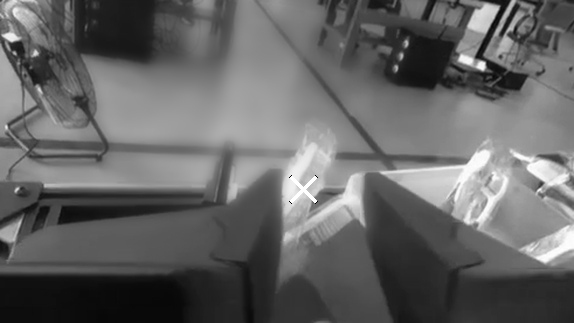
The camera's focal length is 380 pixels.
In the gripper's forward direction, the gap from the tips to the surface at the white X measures 9.7 centimeters.
